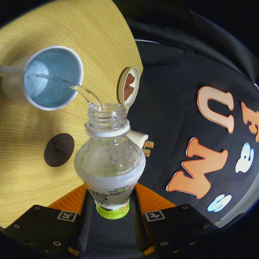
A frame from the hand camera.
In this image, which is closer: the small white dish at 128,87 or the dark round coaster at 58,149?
the dark round coaster

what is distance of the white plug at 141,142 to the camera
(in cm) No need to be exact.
40 cm

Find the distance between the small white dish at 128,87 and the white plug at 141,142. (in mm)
300 mm

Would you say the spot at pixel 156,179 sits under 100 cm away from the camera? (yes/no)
yes

